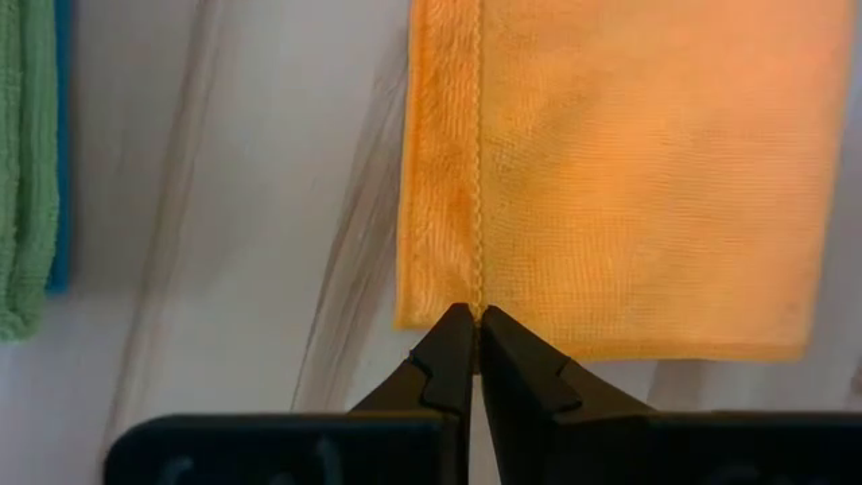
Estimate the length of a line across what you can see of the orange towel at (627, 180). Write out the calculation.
True size ~ 14.8 cm
Endpoints: (400, 180), (834, 180)
Size in the image = 834 - 400 = 434 px
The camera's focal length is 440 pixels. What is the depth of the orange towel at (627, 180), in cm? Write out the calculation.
Distance from the camera = focal length * true size / size in the image = 440 * 14.8 / 434 = 15.0 cm
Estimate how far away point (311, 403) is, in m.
0.152
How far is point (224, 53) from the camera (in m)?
0.134
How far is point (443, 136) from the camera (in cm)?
13.8
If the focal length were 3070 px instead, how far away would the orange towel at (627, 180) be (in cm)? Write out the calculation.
Distance from the camera = focal length * true size / size in the image = 3070 * 14.8 / 434 = 104.7 cm
